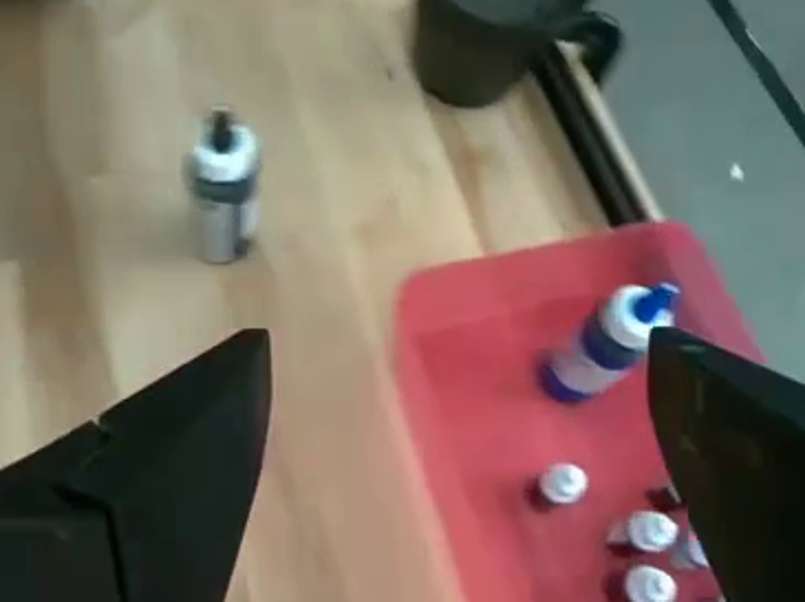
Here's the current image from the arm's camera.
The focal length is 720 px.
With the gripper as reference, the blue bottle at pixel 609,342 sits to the right.
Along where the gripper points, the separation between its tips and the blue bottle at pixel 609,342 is 21.2 cm.
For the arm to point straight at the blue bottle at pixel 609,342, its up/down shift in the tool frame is 11.6 cm down.
